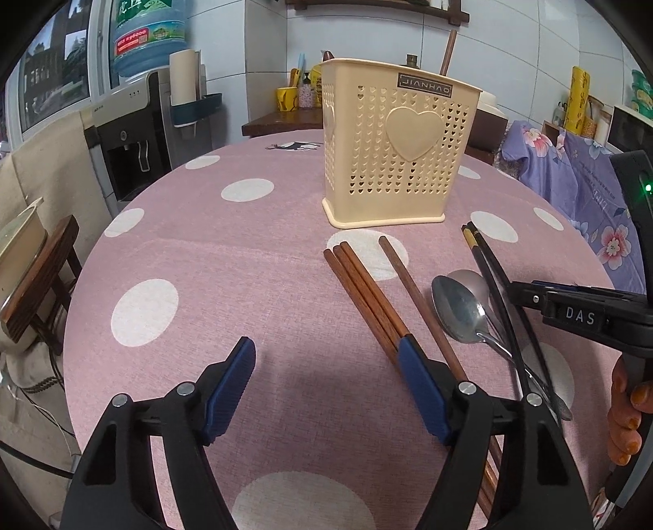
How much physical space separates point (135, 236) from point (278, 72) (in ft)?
3.173

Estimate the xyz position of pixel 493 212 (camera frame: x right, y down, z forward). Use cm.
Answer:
(23.6, -8.6, 29.0)

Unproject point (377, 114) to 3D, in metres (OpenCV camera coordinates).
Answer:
(0.040, -0.123, 0.164)

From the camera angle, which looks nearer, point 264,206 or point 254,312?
point 254,312

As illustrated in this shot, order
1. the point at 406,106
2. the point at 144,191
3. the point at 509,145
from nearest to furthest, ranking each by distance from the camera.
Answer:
1. the point at 406,106
2. the point at 144,191
3. the point at 509,145

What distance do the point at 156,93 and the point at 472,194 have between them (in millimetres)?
790

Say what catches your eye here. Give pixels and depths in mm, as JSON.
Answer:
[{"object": "pink dotted tablecloth", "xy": [245, 253], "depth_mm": 212}, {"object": "cream holder", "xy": [392, 147], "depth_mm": 188}, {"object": "brown chopsticks", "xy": [367, 298], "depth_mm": 174}]

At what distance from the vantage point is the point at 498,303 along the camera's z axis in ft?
0.550

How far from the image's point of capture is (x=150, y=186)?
0.339m

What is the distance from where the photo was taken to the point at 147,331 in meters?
0.149

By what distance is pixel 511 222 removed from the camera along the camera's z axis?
278 millimetres

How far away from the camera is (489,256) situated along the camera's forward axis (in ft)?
0.685

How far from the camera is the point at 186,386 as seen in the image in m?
0.068

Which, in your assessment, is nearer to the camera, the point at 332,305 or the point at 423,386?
the point at 423,386

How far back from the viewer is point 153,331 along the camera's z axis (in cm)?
15.0

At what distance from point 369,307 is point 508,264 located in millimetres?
168

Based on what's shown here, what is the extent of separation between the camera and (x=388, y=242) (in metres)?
0.218

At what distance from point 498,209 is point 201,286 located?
1.276 feet
